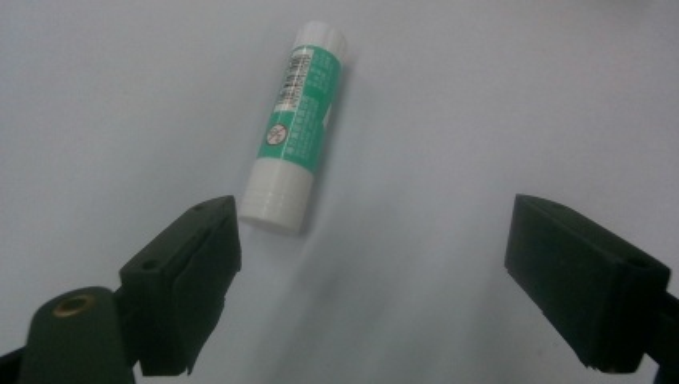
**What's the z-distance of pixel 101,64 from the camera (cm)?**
19.3 cm.

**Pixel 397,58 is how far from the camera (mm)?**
178 mm.

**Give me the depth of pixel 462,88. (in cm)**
17.0 cm.

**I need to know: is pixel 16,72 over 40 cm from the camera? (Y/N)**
N.

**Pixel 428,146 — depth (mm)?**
162 mm.

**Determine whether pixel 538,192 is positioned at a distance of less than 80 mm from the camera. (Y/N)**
N.

